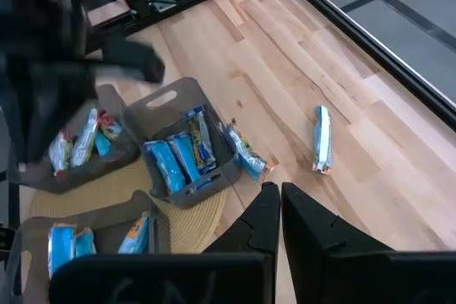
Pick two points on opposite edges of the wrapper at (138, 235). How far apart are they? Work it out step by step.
True size ~ 3.1 cm
Opposite edges: (129, 230), (147, 241)
Size in the image = sqrt((147 - 129)**2 + (241 - 230)**2) = 21 px
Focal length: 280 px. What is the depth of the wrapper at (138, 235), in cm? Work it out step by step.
Depth = focal length * true size / size in the image = 280 * 3.1 / 21 = 41.3 cm
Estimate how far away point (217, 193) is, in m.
0.451
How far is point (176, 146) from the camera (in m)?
0.475
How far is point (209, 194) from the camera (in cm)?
44.4
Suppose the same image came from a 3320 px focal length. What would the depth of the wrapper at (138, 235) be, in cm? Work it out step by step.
Depth = focal length * true size / size in the image = 3320 * 3.1 / 21 = 490.1 cm
